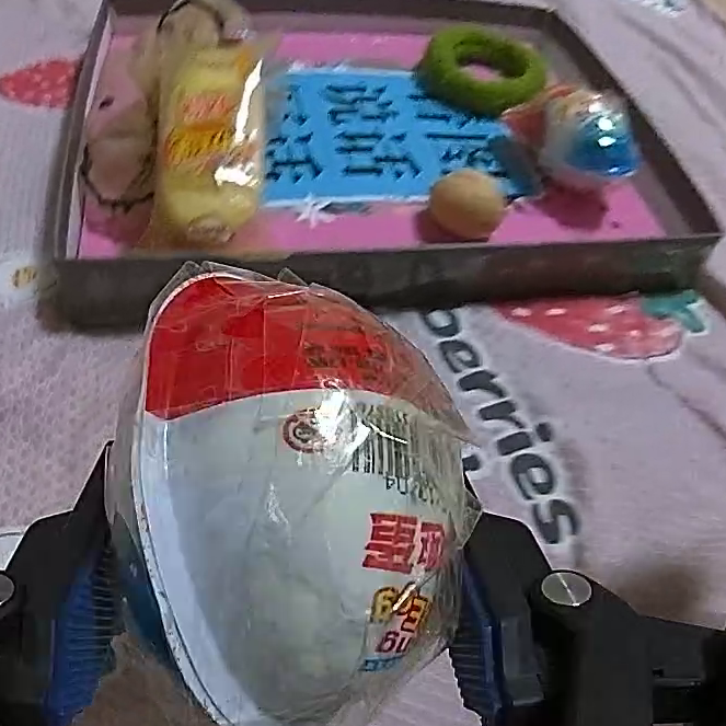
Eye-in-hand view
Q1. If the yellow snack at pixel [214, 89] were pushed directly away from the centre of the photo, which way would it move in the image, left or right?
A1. left

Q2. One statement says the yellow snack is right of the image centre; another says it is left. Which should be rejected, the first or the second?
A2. the first

